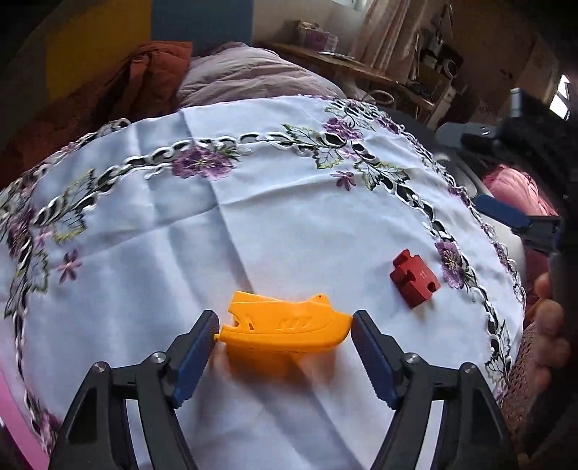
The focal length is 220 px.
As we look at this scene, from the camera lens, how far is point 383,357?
0.230ft

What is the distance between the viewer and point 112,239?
0.129 meters

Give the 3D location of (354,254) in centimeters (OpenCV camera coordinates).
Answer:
(5.5, 0.2, 16.9)

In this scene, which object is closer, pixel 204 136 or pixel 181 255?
pixel 181 255

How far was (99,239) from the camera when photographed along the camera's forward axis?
125 millimetres

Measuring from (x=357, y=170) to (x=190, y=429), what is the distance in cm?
27.5

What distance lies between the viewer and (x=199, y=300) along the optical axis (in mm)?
125

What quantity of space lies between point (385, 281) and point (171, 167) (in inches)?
8.29

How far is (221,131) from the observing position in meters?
0.219

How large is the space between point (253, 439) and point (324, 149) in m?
0.276

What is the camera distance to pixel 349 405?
10.7 centimetres

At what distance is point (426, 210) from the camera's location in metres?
0.227

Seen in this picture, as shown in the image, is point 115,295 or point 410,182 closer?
point 115,295

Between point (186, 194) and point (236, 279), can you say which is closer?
point (236, 279)

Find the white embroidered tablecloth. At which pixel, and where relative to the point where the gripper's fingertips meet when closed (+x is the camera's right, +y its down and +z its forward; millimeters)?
(253,224), offset (-22, -55, 32)

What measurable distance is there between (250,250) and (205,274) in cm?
3.5

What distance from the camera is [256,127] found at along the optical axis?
235mm

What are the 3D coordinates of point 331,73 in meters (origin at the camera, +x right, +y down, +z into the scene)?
(0.171, -0.655, 0.604)
